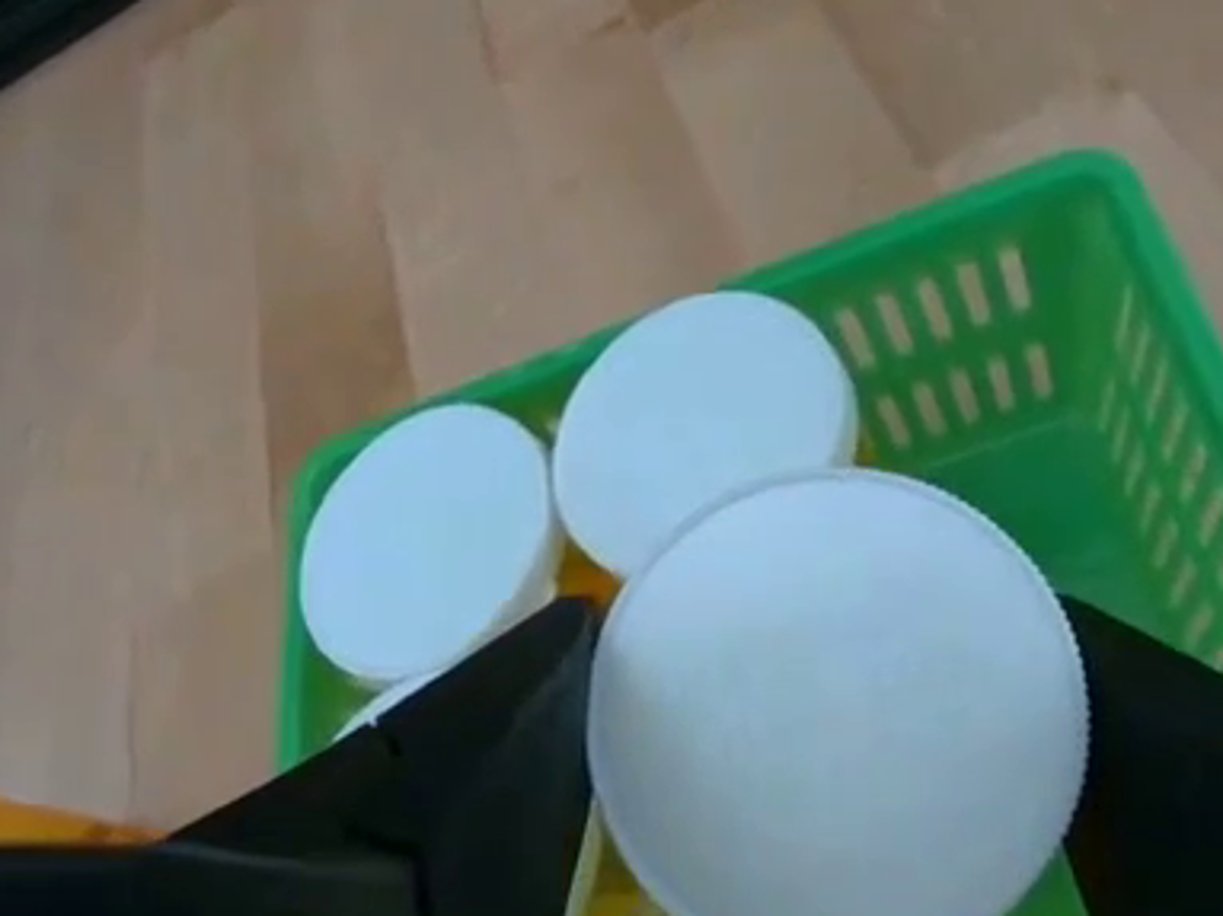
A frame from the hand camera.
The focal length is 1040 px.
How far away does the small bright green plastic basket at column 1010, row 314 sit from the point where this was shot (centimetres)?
The small bright green plastic basket at column 1010, row 314 sits about 17.6 centimetres away.
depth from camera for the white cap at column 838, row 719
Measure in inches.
Around 3.5 inches.
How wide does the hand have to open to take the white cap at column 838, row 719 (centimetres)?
Probably around 4.3 centimetres.
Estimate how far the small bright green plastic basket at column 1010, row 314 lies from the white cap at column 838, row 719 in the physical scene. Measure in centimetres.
10.7 centimetres or so.
